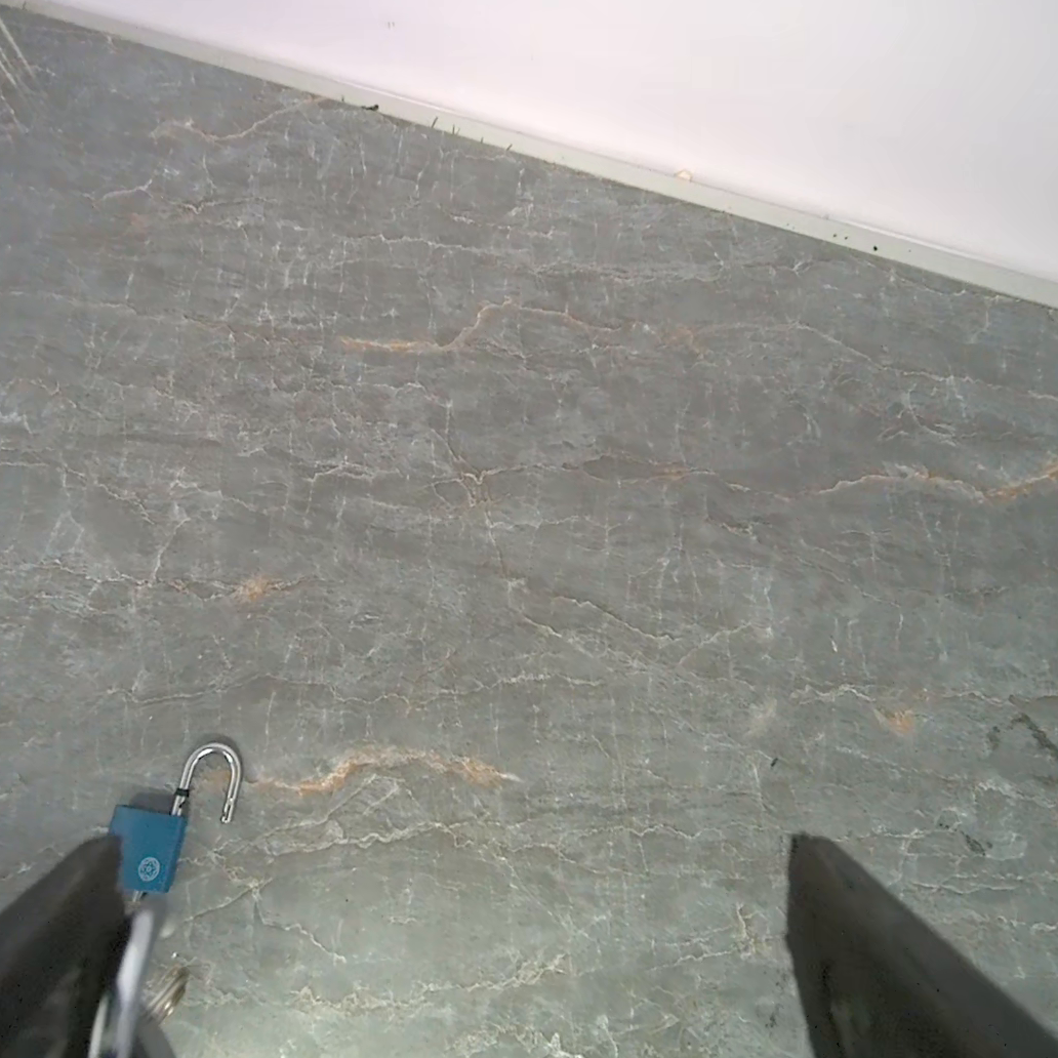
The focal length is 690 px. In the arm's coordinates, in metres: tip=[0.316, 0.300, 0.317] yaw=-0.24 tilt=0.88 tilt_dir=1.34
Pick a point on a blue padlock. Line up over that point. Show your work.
Blue padlock: at (153, 833)
Spot straight below the gripper: (455, 822)
Error right in the image ≈ -0.159 m
Error up in the image ≈ -0.004 m
Image right, in the arm's axes = (cos(yaw), sin(yaw)) = (cos(-0.24), sin(-0.24)) = (0.971, -0.238)
Image up, in the arm's axes = (-sin(yaw), cos(yaw)) = (0.238, 0.971)
Move = error right × image right + error up × image up = -0.159 × (0.971, -0.238) + (-0.004) × (0.238, 0.971) = (-0.155, 0.034) m
New position = tip + move = (0.316, 0.300) + (-0.155, 0.034) = (0.161, 0.334) m
Length of the move = √((-0.155)² + 0.034²) = 0.159 m
Already lined up (within 0.02 m)? 0.159 ≥ 0.02, so no
